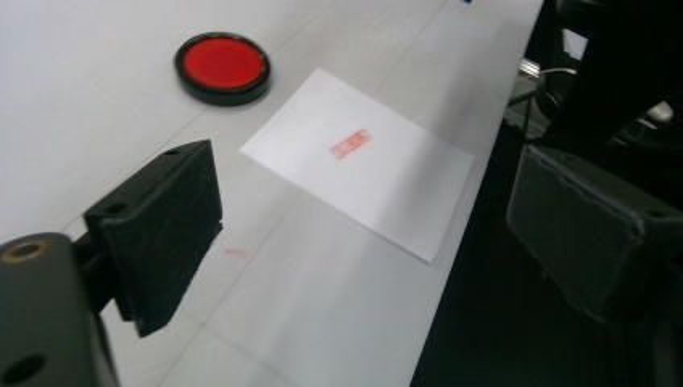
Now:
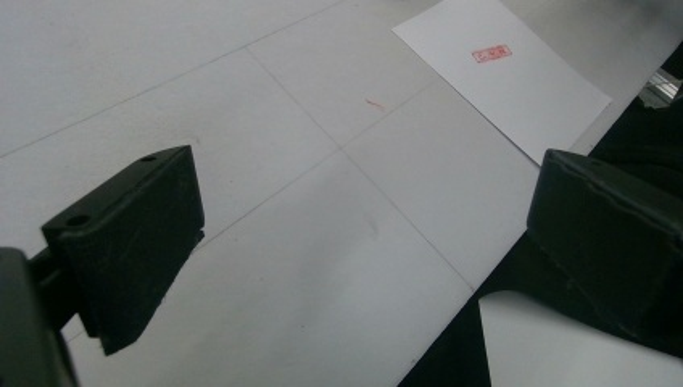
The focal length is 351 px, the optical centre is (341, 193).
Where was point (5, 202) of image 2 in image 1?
out of view
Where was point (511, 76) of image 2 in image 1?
[375, 164]
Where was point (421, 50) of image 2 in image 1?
[276, 165]
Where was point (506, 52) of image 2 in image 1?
[365, 137]
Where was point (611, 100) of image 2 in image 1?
[474, 158]
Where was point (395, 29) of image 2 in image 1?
[244, 149]
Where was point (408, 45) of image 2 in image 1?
[261, 164]
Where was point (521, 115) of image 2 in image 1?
[393, 205]
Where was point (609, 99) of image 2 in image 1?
[472, 156]
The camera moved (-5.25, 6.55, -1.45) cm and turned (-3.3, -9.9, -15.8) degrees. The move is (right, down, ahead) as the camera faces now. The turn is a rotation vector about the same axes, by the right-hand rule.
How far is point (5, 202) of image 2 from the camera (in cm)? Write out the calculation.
In image 1: out of view, so can't triangulate
Depth by eye: about 15.5 cm
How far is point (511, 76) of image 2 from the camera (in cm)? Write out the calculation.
In image 1: (375, 164)
Lens distortion: small
Without the rotation = (375, 164) rotated by (3.3, 9.9, 15.8) degrees = (447, 162)
Disparity in y = 162 - 76 = 86 px
Pixels from centre = 162 - 193 = -31 px
Depth = (focal length * move down - pixels from centre * move ahead) / disparity = (351 * 6.55 - (-31) * (-1.45)) / 86 = (2299.05 - 44.95) / 86 = 2254.1 / 86 = 26.2 cm
